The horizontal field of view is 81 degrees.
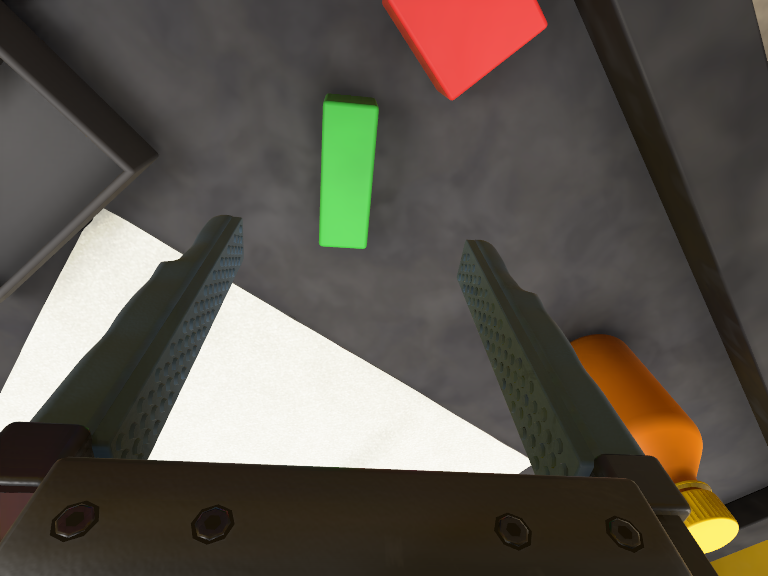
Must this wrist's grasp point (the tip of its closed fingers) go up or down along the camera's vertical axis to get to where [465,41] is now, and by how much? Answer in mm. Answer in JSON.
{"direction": "up", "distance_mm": 90}

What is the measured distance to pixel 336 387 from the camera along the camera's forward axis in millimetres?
329

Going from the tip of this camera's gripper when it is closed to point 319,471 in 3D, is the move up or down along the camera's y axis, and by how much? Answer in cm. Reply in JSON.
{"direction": "down", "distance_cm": 4.0}

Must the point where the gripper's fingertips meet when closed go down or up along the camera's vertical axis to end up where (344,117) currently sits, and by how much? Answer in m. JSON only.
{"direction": "up", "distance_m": 0.065}

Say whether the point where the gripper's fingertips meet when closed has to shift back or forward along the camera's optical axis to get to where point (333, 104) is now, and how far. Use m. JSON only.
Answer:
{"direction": "forward", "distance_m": 0.039}

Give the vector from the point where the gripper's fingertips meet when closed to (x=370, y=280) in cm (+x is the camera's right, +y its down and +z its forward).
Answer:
(0.2, 1.0, 11.9)

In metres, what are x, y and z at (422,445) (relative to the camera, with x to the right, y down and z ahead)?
(0.032, 0.129, 0.367)

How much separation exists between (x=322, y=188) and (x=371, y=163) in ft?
0.09

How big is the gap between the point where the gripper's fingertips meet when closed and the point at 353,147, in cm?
7.2

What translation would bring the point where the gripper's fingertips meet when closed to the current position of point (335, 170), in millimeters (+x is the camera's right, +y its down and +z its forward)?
(-13, -43, 54)

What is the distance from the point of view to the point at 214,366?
31.1 centimetres

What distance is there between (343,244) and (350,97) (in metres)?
0.07

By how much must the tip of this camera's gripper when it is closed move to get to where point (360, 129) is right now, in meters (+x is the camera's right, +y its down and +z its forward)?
(0.000, -0.060, 0.045)

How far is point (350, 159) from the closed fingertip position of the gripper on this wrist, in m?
0.07

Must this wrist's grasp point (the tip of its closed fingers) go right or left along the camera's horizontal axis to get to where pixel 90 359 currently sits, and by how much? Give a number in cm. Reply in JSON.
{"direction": "left", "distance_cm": 4.6}

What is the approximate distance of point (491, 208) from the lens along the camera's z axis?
10.50 inches

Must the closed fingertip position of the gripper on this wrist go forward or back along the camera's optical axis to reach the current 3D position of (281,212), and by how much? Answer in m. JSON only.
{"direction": "forward", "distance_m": 0.092}

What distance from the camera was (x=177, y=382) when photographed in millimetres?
101

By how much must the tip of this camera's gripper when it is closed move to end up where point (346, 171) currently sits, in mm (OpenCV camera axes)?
(-8, -43, 54)

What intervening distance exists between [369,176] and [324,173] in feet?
0.07
